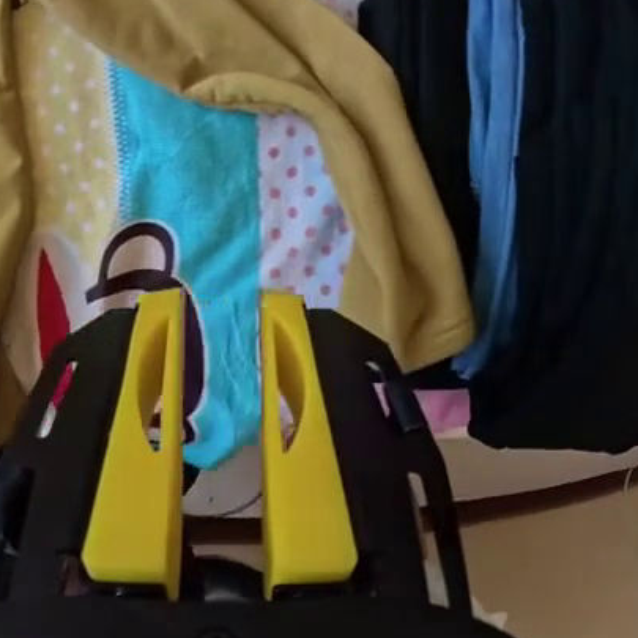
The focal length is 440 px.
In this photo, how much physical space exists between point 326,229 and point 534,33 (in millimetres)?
221

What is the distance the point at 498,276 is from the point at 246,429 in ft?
0.805

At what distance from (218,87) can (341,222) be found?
148mm

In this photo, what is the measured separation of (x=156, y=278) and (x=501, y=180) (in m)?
0.279

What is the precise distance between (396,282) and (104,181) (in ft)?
0.784

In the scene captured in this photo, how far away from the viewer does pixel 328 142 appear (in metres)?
0.285

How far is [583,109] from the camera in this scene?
242 millimetres

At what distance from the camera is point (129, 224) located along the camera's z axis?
32.5 centimetres

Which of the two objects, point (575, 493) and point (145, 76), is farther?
point (575, 493)

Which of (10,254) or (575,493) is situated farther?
(575,493)

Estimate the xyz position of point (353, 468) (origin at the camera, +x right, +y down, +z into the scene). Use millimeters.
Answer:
(7, 27, 77)

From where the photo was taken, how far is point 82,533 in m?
0.057

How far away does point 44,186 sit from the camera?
0.303m

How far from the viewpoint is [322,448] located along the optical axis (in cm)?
7.9

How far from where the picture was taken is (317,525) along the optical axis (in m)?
0.068

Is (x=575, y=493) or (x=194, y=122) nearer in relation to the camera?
(x=194, y=122)

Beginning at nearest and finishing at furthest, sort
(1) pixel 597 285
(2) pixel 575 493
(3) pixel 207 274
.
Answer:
1. (1) pixel 597 285
2. (3) pixel 207 274
3. (2) pixel 575 493

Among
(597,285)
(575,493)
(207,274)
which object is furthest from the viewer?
(575,493)

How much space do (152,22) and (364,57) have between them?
0.165m

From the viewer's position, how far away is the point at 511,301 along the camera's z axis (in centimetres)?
32.5

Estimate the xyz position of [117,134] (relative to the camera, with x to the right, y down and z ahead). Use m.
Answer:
(-0.156, -0.149, 0.306)

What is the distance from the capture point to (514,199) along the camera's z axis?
0.305 metres

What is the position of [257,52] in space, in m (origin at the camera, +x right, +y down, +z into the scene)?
(-0.038, -0.202, 0.296)
